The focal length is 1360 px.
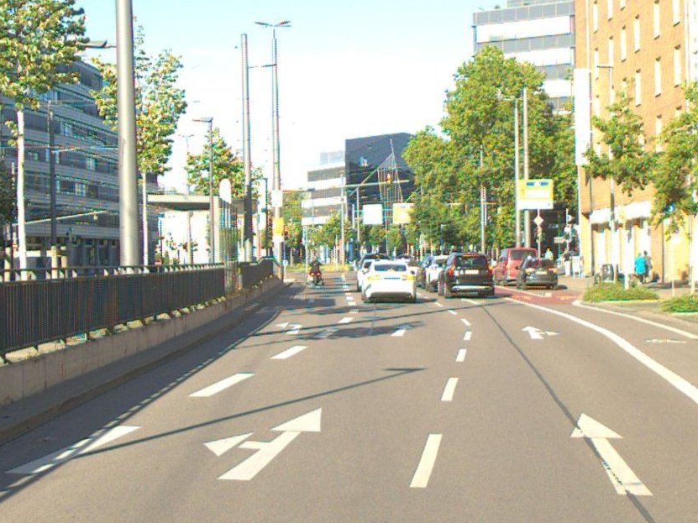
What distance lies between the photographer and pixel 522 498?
9.75 m

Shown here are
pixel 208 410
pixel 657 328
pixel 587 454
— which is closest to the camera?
pixel 587 454

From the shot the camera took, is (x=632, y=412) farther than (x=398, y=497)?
Yes

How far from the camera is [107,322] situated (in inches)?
771

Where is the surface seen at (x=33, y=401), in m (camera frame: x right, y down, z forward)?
(-3.45, 1.46, 14.71)

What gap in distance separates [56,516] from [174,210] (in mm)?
32729

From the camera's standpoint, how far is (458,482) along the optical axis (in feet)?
34.2

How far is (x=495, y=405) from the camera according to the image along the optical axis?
15869 mm

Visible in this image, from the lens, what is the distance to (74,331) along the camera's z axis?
17.4 meters

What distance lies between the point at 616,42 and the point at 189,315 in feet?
181

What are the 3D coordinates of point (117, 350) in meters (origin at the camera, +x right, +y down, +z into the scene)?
(-3.36, 1.23, 19.53)

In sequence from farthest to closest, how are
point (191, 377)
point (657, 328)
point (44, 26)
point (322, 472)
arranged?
point (657, 328) > point (191, 377) > point (44, 26) > point (322, 472)

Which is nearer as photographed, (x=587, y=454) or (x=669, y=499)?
(x=669, y=499)

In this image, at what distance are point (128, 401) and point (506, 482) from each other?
6674 millimetres

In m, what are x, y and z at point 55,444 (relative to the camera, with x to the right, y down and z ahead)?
(-2.67, 1.59, 12.23)

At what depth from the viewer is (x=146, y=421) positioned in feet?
46.3

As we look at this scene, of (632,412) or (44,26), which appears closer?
(632,412)

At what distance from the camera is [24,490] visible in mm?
9731

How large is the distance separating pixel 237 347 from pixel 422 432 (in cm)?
1200

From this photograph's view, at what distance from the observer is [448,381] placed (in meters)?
18.8

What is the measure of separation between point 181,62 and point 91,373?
14051 millimetres

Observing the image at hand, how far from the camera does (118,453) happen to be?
11762mm

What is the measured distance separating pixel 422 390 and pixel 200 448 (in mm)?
5907
